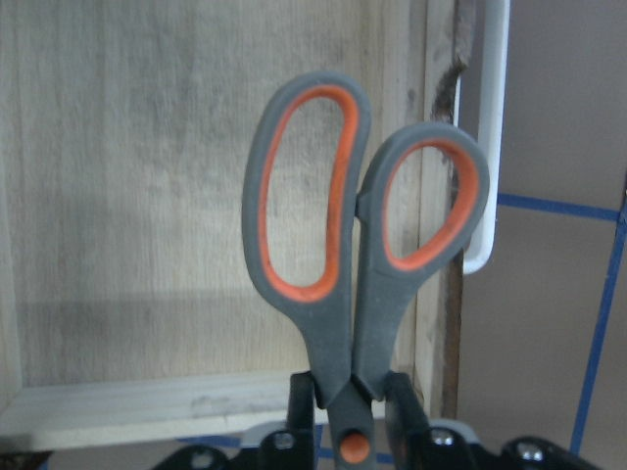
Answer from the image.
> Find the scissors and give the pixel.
column 333, row 333
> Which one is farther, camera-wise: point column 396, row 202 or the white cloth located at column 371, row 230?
I can't tell, because I don't see any white cloth.
